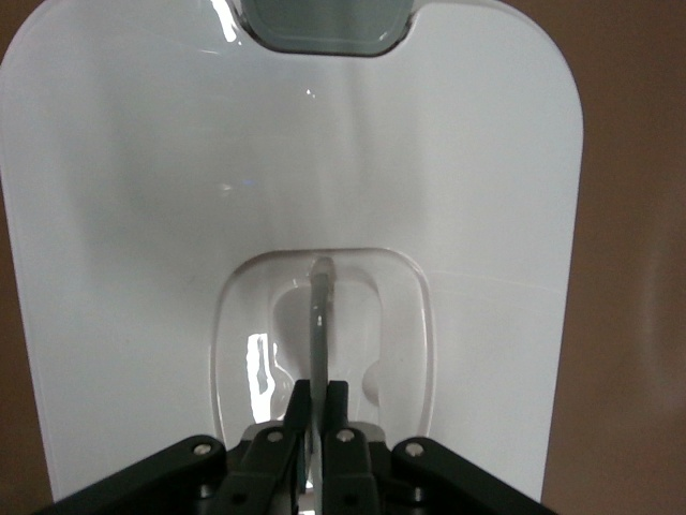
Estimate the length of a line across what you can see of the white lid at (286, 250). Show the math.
Actual span ~ 22.7 cm
Endpoints: (12, 250), (570, 250)
Span in the image = 570 - 12 = 558 px
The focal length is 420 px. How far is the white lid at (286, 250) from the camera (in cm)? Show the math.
Depth = focal length * actual span / span in the image = 420 * 22.7 / 558 = 17.1 cm
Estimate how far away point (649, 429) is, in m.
0.524
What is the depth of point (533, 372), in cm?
20.1
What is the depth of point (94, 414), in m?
0.166
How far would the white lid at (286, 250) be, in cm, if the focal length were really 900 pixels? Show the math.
Depth = focal length * actual span / span in the image = 900 * 22.7 / 558 = 36.6 cm
